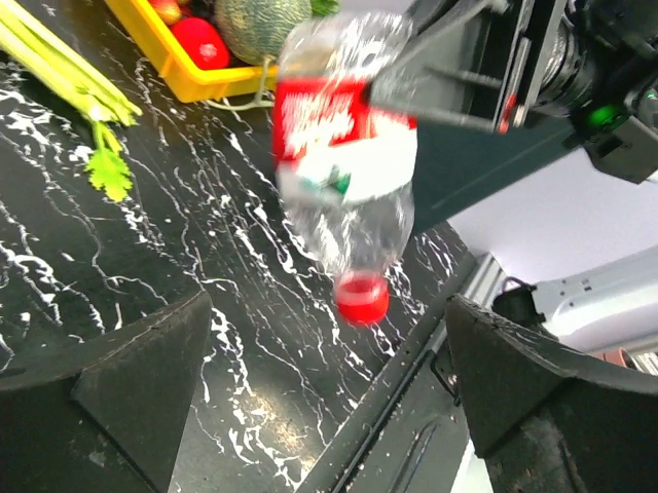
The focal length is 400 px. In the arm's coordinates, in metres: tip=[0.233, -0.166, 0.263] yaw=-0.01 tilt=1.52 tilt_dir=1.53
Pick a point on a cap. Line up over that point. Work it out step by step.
Cap: at (360, 292)
Going straight down, the gripper lands at: (134, 428)
Error right in the picture ≈ 0.056 m
Error up in the picture ≈ 0.046 m
Picture right, in the arm's axes = (cos(yaw), sin(yaw)) = (cos(-0.01), sin(-0.01)) = (1.000, -0.010)
Picture up, in the arm's axes = (-sin(yaw), cos(yaw)) = (0.010, 1.000)
Move = error right · picture right + error up · picture up = 0.056 · (1.000, -0.010) + 0.046 · (0.010, 1.000) = (0.056, 0.045) m
Target = tip + move = (0.233, -0.166) + (0.056, 0.045) = (0.289, -0.121) m
Length of the move = √(0.056² + 0.045²) = 0.072 m
Lined up already (within 0.02 m)? 0.072 ≥ 0.02, so no
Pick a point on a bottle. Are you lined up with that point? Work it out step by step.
Bottle: at (343, 151)
Going straight down, the gripper lands at: (134, 428)
Error right in the picture ≈ 0.003 m
Error up in the picture ≈ 0.080 m
Picture right, in the arm's axes = (cos(yaw), sin(yaw)) = (cos(-0.01), sin(-0.01)) = (1.000, -0.010)
Picture up, in the arm's axes = (-sin(yaw), cos(yaw)) = (0.010, 1.000)
Move = error right · picture right + error up · picture up = 0.003 · (1.000, -0.010) + 0.080 · (0.010, 1.000) = (0.004, 0.080) m
Target = tip + move = (0.233, -0.166) + (0.004, 0.080) = (0.237, -0.086) m
Length of the move = √(0.004² + 0.080²) = 0.080 m
Lined up (within 0.02 m)? 0.080 ≥ 0.02, so no
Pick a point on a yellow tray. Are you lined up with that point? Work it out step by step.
Yellow tray: at (192, 84)
Going straight down, the gripper lands at: (134, 428)
Error right in the picture ≈ -0.055 m (measured in the arm's xy plane; from this camera angle, the point appears right of the landing spot)
Error up in the picture ≈ 0.374 m
Picture right, in the arm's axes = (cos(yaw), sin(yaw)) = (cos(-0.01), sin(-0.01)) = (1.000, -0.010)
Picture up, in the arm's axes = (-sin(yaw), cos(yaw)) = (0.010, 1.000)
Move = error right · picture right + error up · picture up = -0.055 · (1.000, -0.010) + 0.374 · (0.010, 1.000) = (-0.051, 0.375) m
Target = tip + move = (0.233, -0.166) + (-0.051, 0.375) = (0.182, 0.209) m
Length of the move = √((-0.051)² + 0.375²) = 0.378 m
Lined up (within 0.02 m)? 0.378 ≥ 0.02, so no
